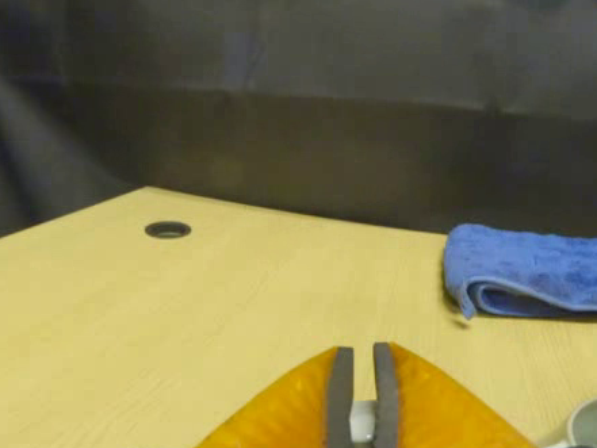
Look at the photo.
farther object (pixel <202, 161> | the wooden table at <29, 341>): Pixel <202, 161>
3D distance between pixel <202, 161> and the wooden table at <29, 341>: 50.7 centimetres
farthest of pixel <437, 317> and pixel <523, 367>: Pixel <437, 317>
pixel <221, 374> z distance from camera: 30.1 centimetres
distant one of pixel <4, 157>, pixel <566, 386>: Pixel <4, 157>
Distance (pixel <221, 374>, pixel <178, 226>): 35.9 centimetres
pixel <178, 226> observed depth: 62.1 centimetres
measured distance pixel <437, 317> to pixel <523, 367>: 11.2 centimetres
